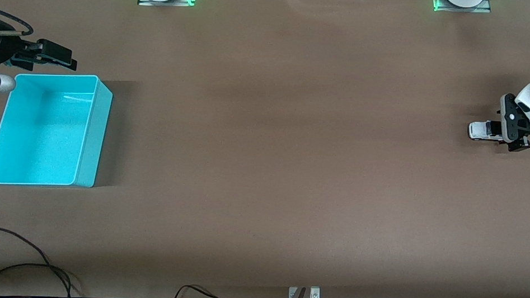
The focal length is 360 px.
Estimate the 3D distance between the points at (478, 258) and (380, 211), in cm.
28.6
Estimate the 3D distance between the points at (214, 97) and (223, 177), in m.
0.259
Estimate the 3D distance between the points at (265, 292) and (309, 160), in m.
0.377
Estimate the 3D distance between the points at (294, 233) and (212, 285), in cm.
25.4
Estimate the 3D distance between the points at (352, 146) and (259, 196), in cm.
30.8
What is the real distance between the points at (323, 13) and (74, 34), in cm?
83.2
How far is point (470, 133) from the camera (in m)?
1.092
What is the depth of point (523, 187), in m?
1.050
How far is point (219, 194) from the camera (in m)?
1.043
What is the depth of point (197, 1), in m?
1.252
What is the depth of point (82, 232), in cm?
101.0
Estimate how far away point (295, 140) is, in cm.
109.6
